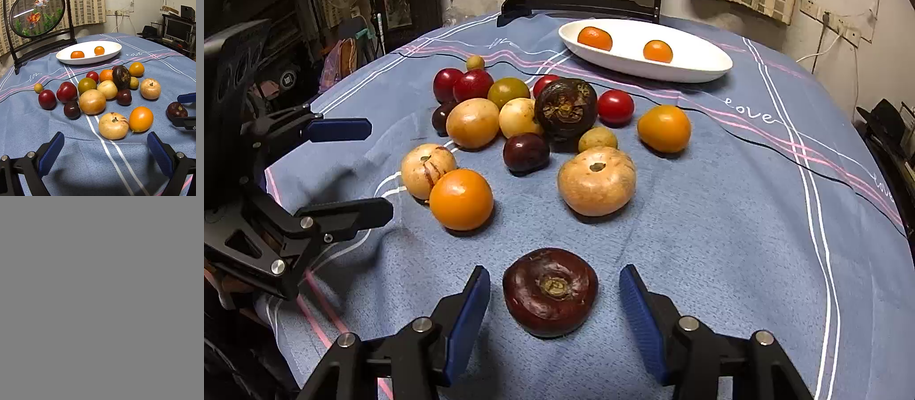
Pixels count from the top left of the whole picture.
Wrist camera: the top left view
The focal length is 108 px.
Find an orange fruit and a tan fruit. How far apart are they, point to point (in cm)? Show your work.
Orange fruit: pixel (140, 119), depth: about 13.9 cm
Tan fruit: pixel (113, 125), depth: about 13.5 cm
Gap in the image plane: about 3.8 cm
Depth gap = 13.9 - 13.5 = 0.4 cm
Total distance = sqrt(gap in the image plane^2 + depth gap^2) = sqrt(3.8^2 + 0.4^2) = 3.8 cm
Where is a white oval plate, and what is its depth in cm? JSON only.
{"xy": [115, 45], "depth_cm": 41.0}
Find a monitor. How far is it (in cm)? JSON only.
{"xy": [177, 28], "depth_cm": 98.3}
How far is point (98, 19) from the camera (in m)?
0.905
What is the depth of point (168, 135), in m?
0.138
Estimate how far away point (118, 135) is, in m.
0.134
